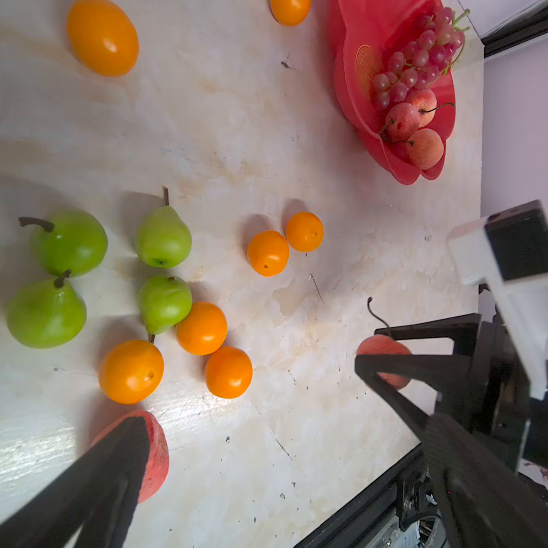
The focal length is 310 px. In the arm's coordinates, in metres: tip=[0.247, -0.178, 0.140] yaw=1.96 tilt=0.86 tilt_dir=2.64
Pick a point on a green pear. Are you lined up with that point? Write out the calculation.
Green pear: at (46, 316)
Where the gripper would land, going straight down: (156, 364)
Offset right in the image ≈ -0.050 m
Offset up in the image ≈ 0.029 m
Image right, in the arm's axes = (cos(yaw), sin(yaw)) = (cos(1.96), sin(1.96)) = (-0.379, 0.925)
Image up, in the arm's axes = (-sin(yaw), cos(yaw)) = (-0.925, -0.379)
Move = offset right × image right + offset up × image up = -0.050 × (-0.379, 0.925) + 0.029 × (-0.925, -0.379) = (-0.008, -0.057) m
Goal = tip + move = (0.247, -0.178) + (-0.008, -0.057) = (0.239, -0.235) m
Distance to move = √((-0.008)² + (-0.057)²) = 0.058 m
Lined up (within 0.02 m)? 0.058 ≥ 0.02, so no
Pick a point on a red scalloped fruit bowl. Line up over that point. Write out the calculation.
Red scalloped fruit bowl: at (371, 27)
Where the gripper would land, going straight down: (156, 364)
Offset right in the image ≈ 0.248 m
Offset up in the image ≈ 0.314 m
Image right, in the arm's axes = (cos(yaw), sin(yaw)) = (cos(1.96), sin(1.96)) = (-0.379, 0.925)
Image up, in the arm's axes = (-sin(yaw), cos(yaw)) = (-0.925, -0.379)
Move = offset right × image right + offset up × image up = 0.248 × (-0.379, 0.925) + 0.314 × (-0.925, -0.379) = (-0.384, 0.110) m
Goal = tip + move = (0.247, -0.178) + (-0.384, 0.110) = (-0.137, -0.068) m
Distance to move = √((-0.384)² + 0.110²) = 0.399 m
Lined up to begin with (within 0.02 m)? 0.399 ≥ 0.02, so no
